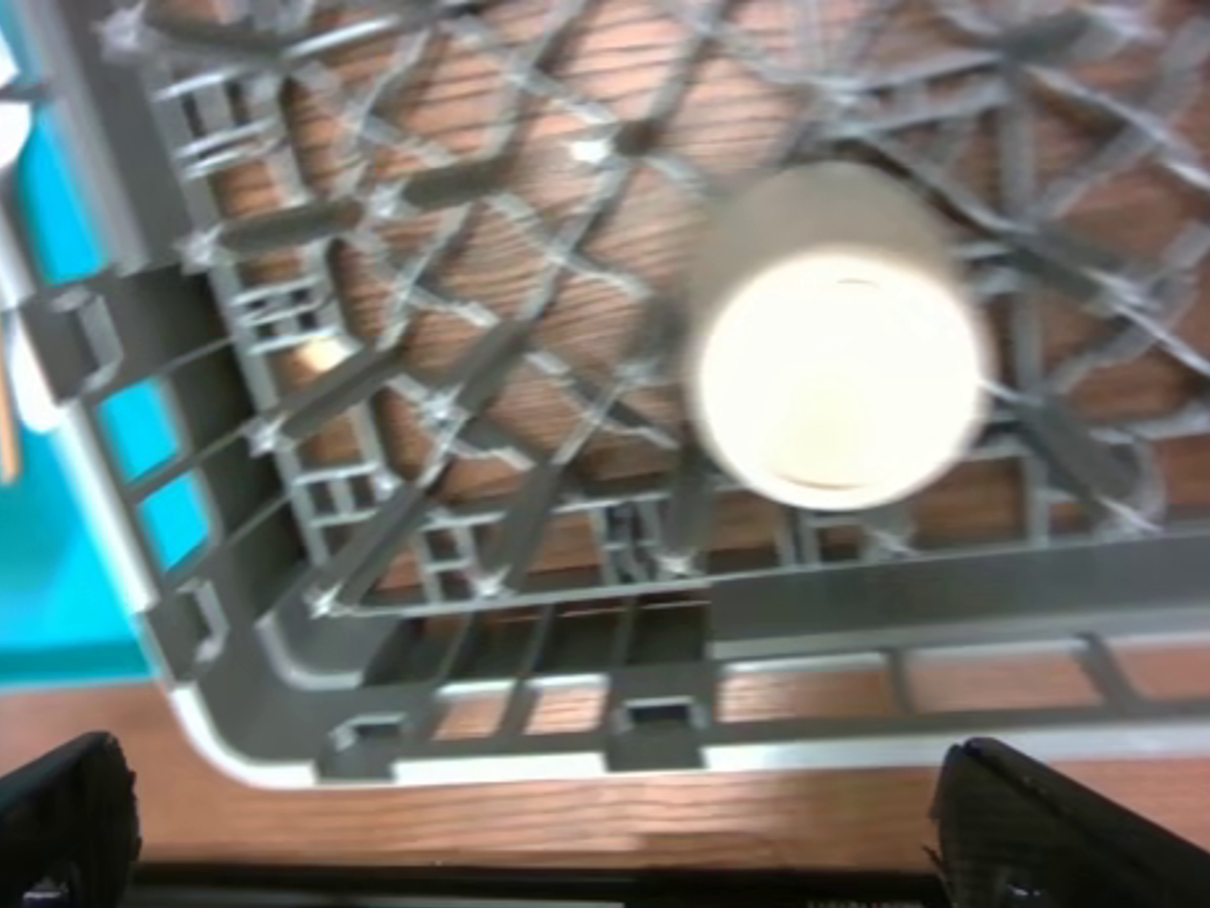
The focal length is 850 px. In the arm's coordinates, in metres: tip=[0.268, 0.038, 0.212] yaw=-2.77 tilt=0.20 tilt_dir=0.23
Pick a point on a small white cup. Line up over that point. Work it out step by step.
Small white cup: at (838, 363)
Spot straight below the gripper: (662, 329)
Offset right in the image ≈ 0.041 m
Offset up in the image ≈ 0.023 m (measured parallel to the ground, though from here the point appears below the landing spot)
Image right, in the arm's axes = (cos(yaw), sin(yaw)) = (cos(-2.77), sin(-2.77)) = (-0.932, -0.363)
Image up, in the arm's axes = (-sin(yaw), cos(yaw)) = (0.363, -0.932)
Move = offset right × image right + offset up × image up = 0.041 × (-0.932, -0.363) + 0.023 × (0.363, -0.932) = (-0.030, -0.036) m
Goal = tip + move = (0.268, 0.038) + (-0.030, -0.036) = (0.238, 0.002) m
Length of the move = √((-0.030)² + (-0.036)²) = 0.047 m
Lined up already (within 0.02 m)? 0.047 ≥ 0.02, so no
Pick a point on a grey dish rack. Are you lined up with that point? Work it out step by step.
Grey dish rack: at (329, 646)
Spot straight below the gripper: (662, 329)
Offset right in the image ≈ -0.116 m
Offset up in the image ≈ -0.120 m
Image right, in the arm's axes = (cos(yaw), sin(yaw)) = (cos(-2.77), sin(-2.77)) = (-0.932, -0.363)
Image up, in the arm's axes = (-sin(yaw), cos(yaw)) = (0.363, -0.932)
Move = offset right × image right + offset up × image up = -0.116 × (-0.932, -0.363) + (-0.120) × (0.363, -0.932) = (0.065, 0.154) m
Goal = tip + move = (0.268, 0.038) + (0.065, 0.154) = (0.333, 0.192) m
Length of the move = √(0.065² + 0.154²) = 0.167 m
Lined up (within 0.02 m)? 0.167 ≥ 0.02, so no
